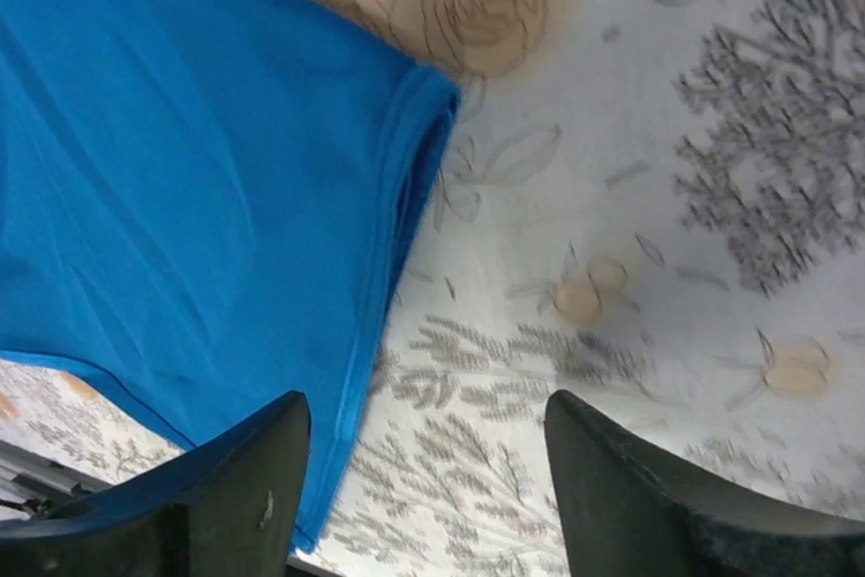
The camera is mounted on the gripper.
(1) How far forward along the approach axis does the blue cloth at 156,161 sit relative to the gripper's fingertips in centimeters?
Solution: 7.8 cm
(2) Which way is the blue cloth at 156,161 from the gripper, left or right?
Solution: left
